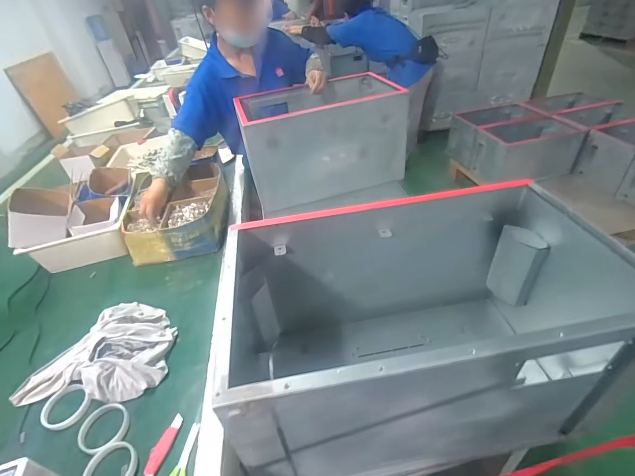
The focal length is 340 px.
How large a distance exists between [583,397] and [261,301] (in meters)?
0.49

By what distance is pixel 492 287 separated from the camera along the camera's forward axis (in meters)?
0.68

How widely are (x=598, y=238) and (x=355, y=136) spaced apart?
73.8 cm

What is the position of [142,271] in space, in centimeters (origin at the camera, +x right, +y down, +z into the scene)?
(-52.5, 10.0, 100.5)

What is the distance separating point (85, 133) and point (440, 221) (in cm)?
182.4

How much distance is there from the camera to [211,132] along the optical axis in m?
1.26

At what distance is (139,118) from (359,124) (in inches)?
52.79

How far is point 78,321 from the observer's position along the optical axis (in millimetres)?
877

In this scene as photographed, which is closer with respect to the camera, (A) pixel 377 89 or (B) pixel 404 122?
(B) pixel 404 122

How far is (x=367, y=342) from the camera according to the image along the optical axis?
0.70 meters

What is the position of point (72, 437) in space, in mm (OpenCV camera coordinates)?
(-448, 365, 613)

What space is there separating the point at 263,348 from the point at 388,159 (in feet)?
2.57

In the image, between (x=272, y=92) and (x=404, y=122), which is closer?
(x=404, y=122)

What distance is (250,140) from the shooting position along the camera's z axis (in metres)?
1.02

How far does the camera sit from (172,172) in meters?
1.04

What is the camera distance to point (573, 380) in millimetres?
459

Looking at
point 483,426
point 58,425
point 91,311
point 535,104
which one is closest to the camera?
point 483,426

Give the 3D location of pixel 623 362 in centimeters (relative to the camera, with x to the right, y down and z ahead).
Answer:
(37.7, 15.3, 41.3)

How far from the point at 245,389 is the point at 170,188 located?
34.12 inches

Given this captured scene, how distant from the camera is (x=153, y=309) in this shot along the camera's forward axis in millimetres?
844

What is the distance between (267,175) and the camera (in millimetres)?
1075

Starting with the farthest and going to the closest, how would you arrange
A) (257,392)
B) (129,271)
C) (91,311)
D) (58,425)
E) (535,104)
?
(535,104), (129,271), (91,311), (58,425), (257,392)

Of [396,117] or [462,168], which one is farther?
[462,168]
